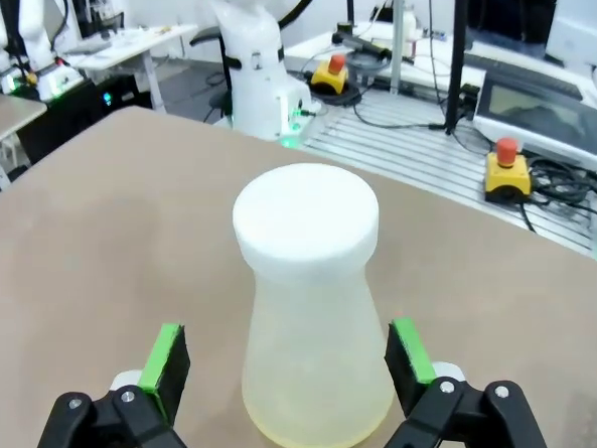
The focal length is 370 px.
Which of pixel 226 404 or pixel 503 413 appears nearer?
pixel 503 413

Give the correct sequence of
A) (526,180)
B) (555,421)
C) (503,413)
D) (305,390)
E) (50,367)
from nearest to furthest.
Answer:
(503,413)
(305,390)
(555,421)
(50,367)
(526,180)

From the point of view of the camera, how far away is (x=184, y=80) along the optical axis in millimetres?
3348

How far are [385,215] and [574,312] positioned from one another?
218mm

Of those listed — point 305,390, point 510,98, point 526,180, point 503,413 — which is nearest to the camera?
point 503,413

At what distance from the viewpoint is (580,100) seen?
79.3 centimetres

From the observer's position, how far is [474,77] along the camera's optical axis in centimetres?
87.8

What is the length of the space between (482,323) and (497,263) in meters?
0.073

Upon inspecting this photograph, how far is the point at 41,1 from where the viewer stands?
1026 millimetres

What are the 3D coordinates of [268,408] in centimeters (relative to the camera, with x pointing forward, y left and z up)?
(17.9, 1.6, -9.9)

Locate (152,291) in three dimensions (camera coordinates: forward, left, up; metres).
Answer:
(0.319, 0.137, -0.063)

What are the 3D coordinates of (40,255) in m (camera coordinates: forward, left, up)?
(0.367, 0.314, -0.037)

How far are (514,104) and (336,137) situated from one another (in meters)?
0.453

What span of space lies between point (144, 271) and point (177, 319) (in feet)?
0.243

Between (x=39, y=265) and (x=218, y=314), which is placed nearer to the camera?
(x=218, y=314)

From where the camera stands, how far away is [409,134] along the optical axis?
0.757 m

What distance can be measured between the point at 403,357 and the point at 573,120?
2.984ft

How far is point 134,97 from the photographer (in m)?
2.290

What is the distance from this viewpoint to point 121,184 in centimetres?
45.6

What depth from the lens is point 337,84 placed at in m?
0.866

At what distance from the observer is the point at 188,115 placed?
2706mm

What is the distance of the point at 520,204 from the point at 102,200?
66.1cm

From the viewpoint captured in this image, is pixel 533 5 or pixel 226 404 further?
pixel 533 5
